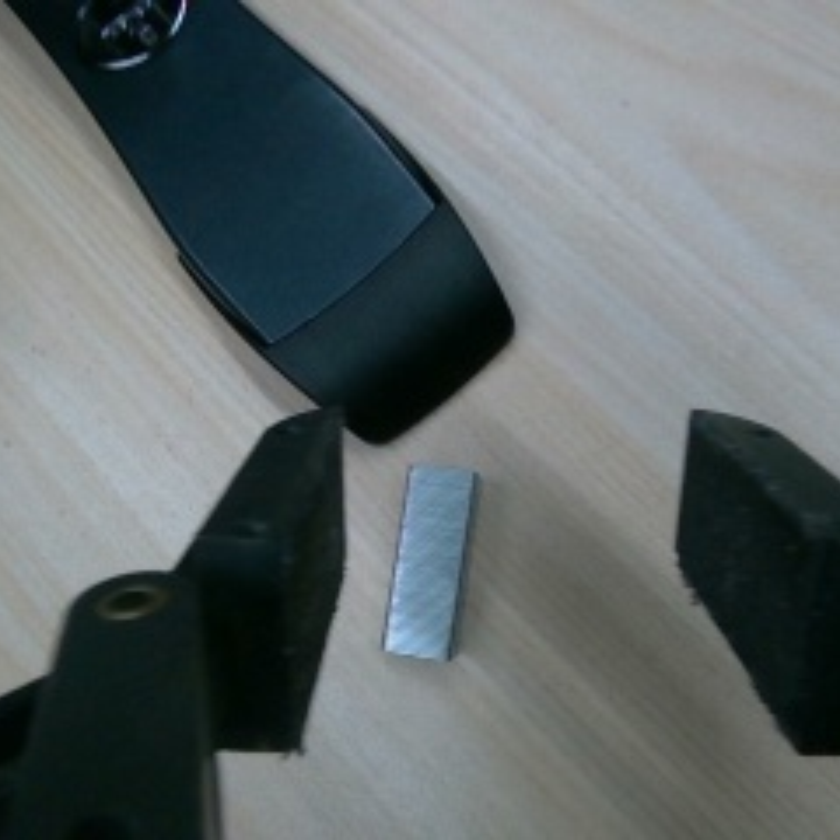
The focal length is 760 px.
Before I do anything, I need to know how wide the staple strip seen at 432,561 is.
0.012 m

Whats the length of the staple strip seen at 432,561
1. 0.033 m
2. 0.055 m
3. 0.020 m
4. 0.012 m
1.

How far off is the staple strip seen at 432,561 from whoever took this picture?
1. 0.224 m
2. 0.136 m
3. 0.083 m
2.

